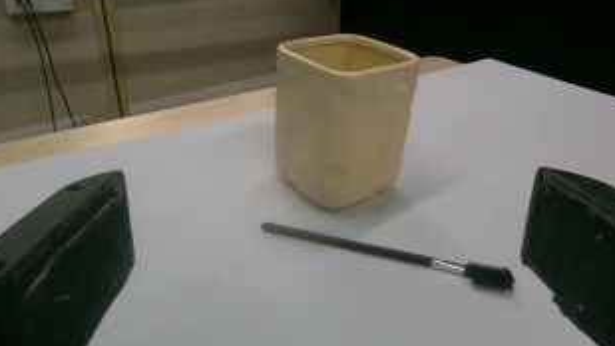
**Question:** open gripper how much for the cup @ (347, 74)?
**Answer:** 9.5cm

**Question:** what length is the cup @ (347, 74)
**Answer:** 13.8cm

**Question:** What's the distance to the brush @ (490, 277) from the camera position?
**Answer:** 26.5cm

